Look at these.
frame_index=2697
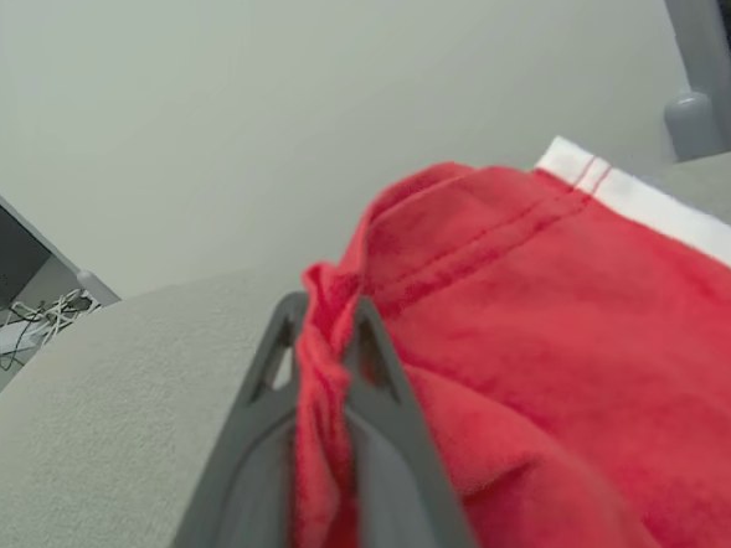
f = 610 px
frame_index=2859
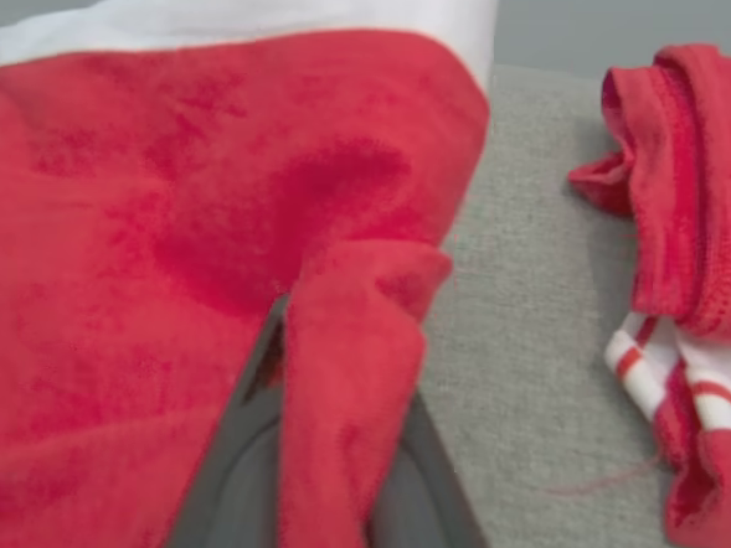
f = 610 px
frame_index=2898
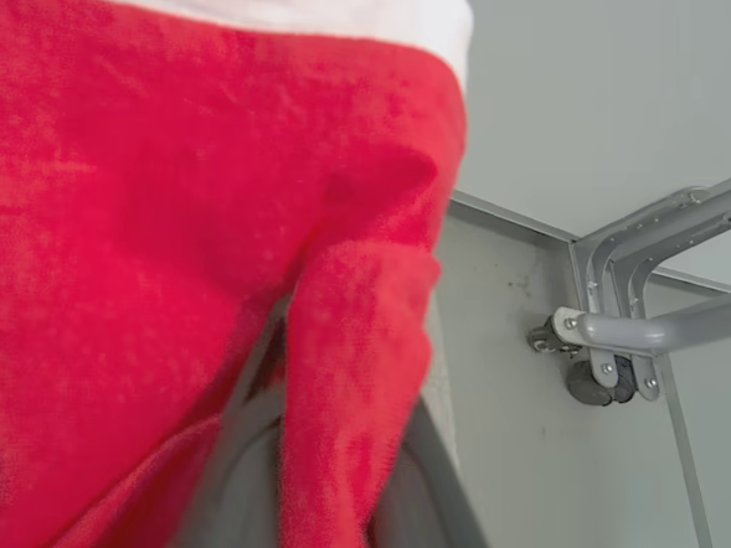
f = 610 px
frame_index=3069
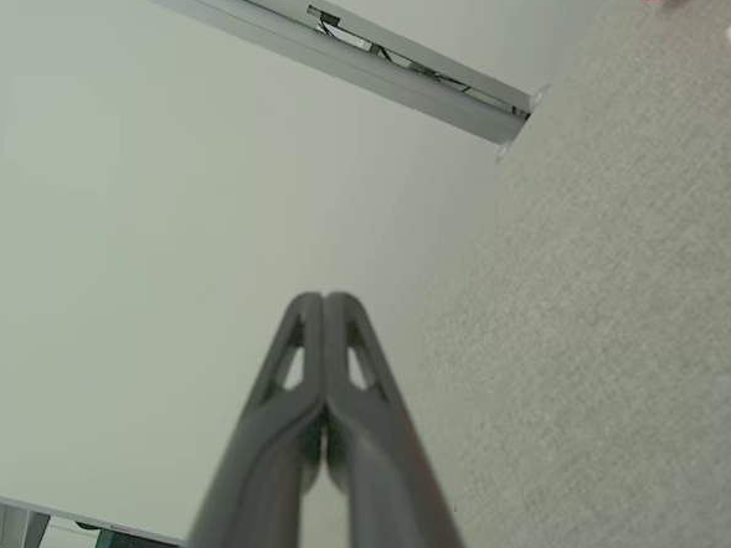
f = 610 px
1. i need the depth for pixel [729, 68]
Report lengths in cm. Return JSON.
{"answer_cm": 22.8}
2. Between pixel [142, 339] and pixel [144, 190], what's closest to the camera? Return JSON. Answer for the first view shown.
{"answer": "pixel [142, 339]"}
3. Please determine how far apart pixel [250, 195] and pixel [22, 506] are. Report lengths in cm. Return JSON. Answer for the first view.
{"answer_cm": 50.9}
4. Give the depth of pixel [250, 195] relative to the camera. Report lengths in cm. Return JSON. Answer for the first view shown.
{"answer_cm": 81.4}
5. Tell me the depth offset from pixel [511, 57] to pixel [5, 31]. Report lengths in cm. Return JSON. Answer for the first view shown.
{"answer_cm": 16.9}
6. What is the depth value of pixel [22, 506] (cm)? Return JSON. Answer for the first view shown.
{"answer_cm": 38.0}
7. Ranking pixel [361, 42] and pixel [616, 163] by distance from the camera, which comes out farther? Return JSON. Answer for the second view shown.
{"answer": "pixel [616, 163]"}
